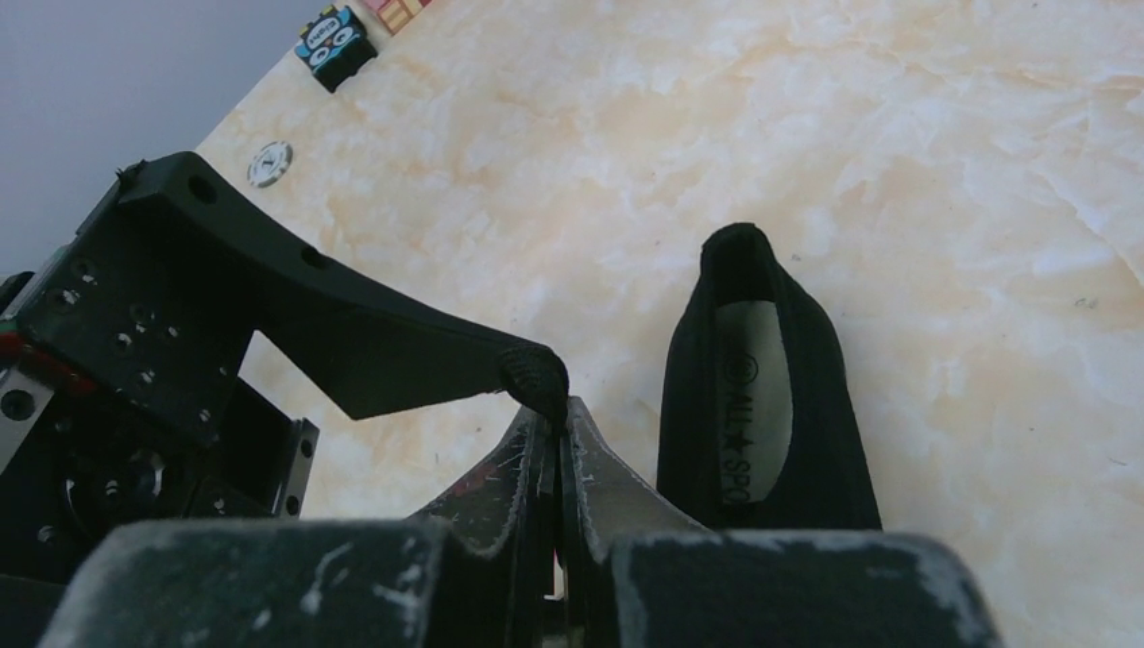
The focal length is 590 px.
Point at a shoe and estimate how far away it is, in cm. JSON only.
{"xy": [760, 442], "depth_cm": 22.6}
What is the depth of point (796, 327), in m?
0.18
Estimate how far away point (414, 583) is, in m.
0.03
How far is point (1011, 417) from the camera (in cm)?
20.3
